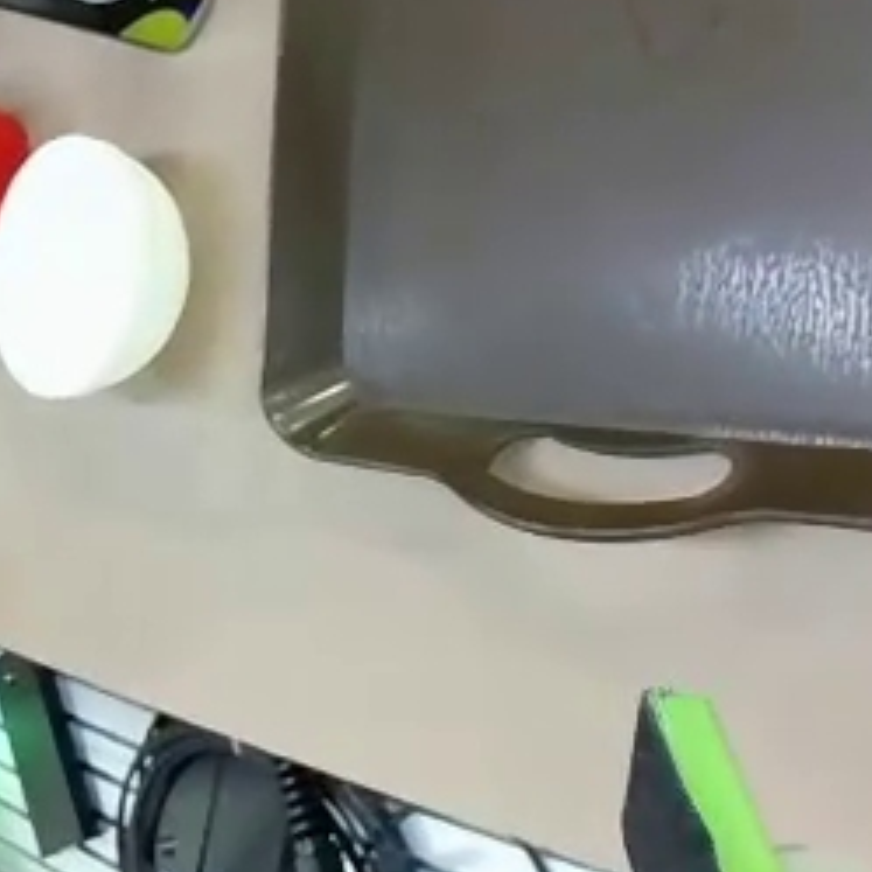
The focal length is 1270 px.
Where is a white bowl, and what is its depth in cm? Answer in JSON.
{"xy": [92, 246], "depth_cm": 52.7}
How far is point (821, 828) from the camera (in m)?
0.333
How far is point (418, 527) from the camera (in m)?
0.451
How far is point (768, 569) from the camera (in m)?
0.352
